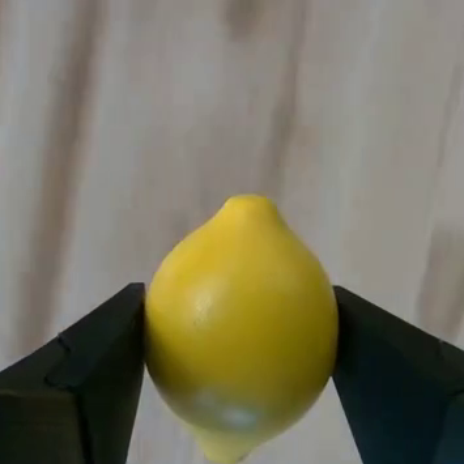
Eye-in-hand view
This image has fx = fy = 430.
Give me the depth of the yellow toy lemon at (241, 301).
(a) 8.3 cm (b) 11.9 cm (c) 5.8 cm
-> a
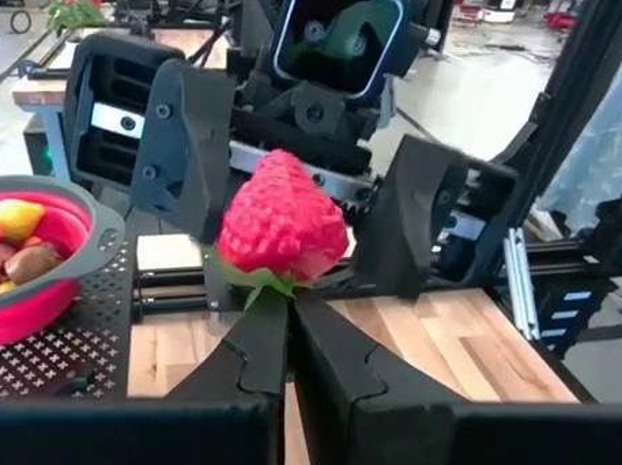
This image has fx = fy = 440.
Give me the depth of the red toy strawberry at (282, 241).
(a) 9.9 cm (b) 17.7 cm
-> a
